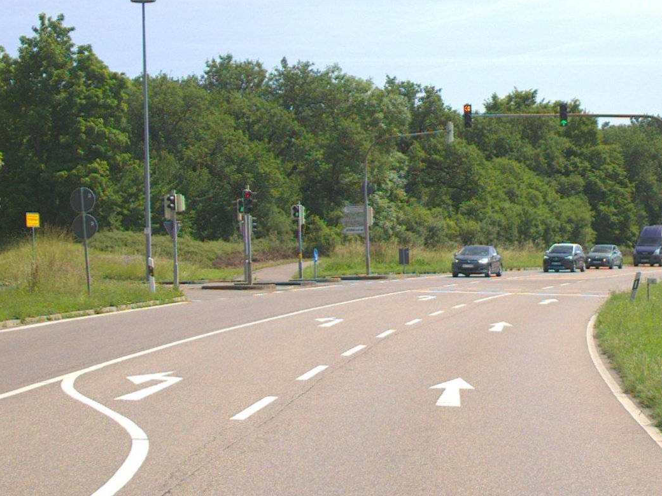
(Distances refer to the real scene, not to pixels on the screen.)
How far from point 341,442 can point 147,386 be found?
6670 mm

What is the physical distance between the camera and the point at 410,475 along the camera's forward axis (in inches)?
586

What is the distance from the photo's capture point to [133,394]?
74.1 feet

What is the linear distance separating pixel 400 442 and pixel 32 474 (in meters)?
3.88

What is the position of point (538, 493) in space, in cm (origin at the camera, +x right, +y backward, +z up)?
(134, -1403, -157)

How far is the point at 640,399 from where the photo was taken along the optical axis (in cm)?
2286

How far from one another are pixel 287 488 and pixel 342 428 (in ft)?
15.9

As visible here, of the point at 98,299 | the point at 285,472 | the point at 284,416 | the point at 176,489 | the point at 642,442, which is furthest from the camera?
the point at 98,299

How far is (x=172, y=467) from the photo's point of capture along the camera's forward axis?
50.0 ft

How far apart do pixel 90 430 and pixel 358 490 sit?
15.2 feet

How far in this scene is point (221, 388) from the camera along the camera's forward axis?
78.3 feet

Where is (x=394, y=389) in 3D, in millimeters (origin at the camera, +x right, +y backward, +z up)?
(714, -24273, -1569)

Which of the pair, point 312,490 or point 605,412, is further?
point 605,412

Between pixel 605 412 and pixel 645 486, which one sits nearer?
pixel 645 486

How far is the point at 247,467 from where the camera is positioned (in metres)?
15.5

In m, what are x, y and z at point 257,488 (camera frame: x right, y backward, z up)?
(-0.47, -14.03, -1.54)

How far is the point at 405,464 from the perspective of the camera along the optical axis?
15710 mm

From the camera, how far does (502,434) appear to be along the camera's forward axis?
18317 mm

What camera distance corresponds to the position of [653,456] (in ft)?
54.7

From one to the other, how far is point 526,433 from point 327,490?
5.10m

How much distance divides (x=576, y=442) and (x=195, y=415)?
3.89 meters

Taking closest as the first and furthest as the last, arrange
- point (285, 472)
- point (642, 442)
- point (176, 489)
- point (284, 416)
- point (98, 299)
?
1. point (176, 489)
2. point (285, 472)
3. point (642, 442)
4. point (284, 416)
5. point (98, 299)

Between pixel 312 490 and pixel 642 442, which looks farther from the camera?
pixel 642 442
